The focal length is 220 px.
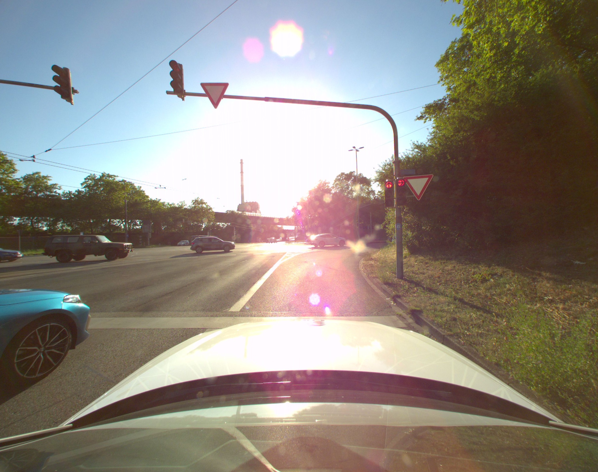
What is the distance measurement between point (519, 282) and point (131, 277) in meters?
12.0

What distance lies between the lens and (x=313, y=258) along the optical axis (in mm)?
14516

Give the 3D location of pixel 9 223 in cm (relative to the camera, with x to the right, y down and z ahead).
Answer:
(-6700, -254, 5106)

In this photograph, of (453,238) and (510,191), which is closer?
(510,191)

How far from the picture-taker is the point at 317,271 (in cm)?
945

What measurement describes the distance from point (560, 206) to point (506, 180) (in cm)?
152

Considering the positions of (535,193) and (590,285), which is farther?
(535,193)

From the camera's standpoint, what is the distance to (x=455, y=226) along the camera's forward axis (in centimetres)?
791

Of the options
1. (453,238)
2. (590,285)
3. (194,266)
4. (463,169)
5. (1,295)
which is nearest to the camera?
(1,295)

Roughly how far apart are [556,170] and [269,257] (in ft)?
45.5

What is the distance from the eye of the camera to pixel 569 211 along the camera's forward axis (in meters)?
5.94

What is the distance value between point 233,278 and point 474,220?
346 inches

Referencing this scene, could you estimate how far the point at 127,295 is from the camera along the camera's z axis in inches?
239

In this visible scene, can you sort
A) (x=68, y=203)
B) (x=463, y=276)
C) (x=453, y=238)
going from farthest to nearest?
(x=68, y=203), (x=453, y=238), (x=463, y=276)

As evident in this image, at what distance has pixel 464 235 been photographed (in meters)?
7.87

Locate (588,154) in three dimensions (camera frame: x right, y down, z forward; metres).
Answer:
(7.87, -2.19, 6.17)

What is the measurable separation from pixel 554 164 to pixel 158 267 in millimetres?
16005

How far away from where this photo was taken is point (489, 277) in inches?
211

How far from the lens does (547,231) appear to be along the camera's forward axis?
242 inches

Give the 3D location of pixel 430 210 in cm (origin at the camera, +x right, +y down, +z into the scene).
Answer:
(524, -98, 924)

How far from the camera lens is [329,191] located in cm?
7899

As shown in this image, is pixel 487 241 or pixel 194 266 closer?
pixel 487 241

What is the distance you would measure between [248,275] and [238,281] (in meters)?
1.18
